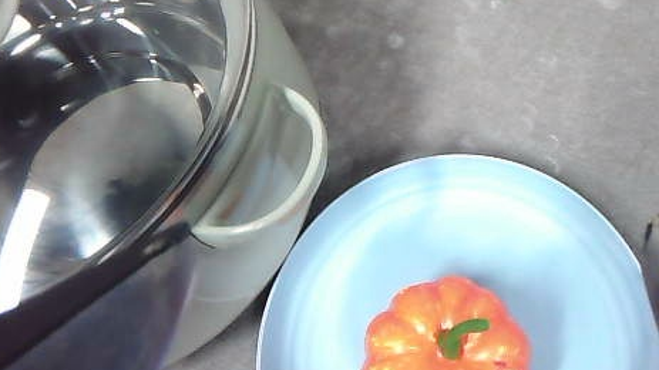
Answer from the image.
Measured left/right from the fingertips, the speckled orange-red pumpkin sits 1.1 centimeters right.
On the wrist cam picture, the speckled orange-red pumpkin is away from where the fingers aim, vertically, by 12.2 centimeters down.
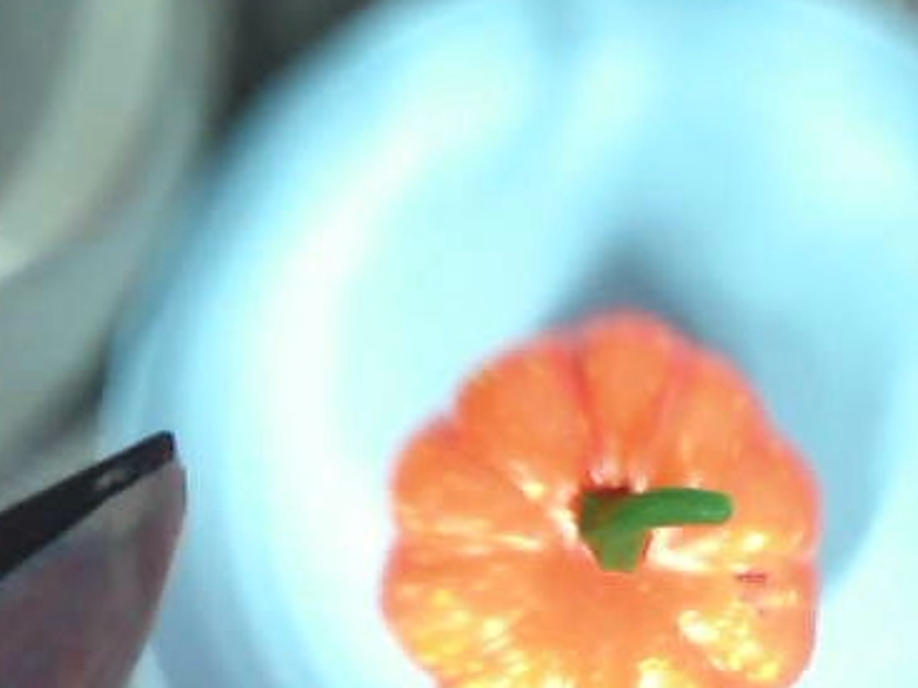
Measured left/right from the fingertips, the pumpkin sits 0.4 centimeters right.
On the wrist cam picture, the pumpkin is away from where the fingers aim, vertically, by 4.4 centimeters down.
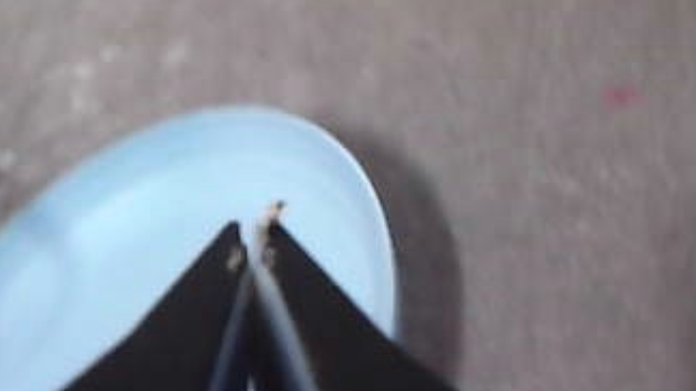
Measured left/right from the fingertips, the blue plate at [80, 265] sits 6.5 centimeters left.
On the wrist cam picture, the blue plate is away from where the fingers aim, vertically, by 13.3 centimeters down.
